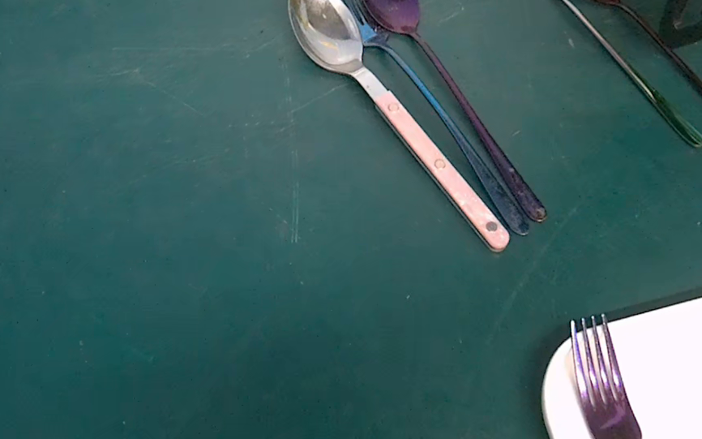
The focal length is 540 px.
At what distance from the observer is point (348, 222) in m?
0.298

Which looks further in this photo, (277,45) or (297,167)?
(277,45)

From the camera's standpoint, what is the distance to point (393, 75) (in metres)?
0.344

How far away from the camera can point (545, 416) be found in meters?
0.242

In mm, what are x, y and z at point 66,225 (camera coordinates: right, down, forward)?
(-149, 3, 303)

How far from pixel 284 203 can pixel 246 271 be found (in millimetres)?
41

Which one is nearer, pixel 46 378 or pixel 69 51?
pixel 46 378

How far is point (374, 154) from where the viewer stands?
1.043 feet

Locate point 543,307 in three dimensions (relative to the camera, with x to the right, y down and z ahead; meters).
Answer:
(0.099, 0.042, 0.272)

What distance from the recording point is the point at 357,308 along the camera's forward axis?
0.904 feet

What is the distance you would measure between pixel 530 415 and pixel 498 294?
5.7 centimetres

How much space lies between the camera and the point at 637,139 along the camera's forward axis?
318 mm

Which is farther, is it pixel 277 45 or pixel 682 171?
pixel 277 45

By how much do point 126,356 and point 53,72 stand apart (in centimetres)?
18.5

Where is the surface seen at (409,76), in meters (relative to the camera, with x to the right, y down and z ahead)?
(0.039, -0.085, 0.343)

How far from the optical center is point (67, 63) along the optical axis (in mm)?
356

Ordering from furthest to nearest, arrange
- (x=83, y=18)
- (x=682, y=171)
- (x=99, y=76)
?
1. (x=83, y=18)
2. (x=99, y=76)
3. (x=682, y=171)

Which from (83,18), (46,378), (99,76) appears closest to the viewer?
(46,378)

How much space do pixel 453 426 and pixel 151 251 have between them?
17.4 centimetres

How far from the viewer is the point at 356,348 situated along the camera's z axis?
0.267 meters

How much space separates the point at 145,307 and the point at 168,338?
2.0 centimetres

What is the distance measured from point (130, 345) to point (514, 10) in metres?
0.309

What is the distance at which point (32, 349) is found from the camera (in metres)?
0.274
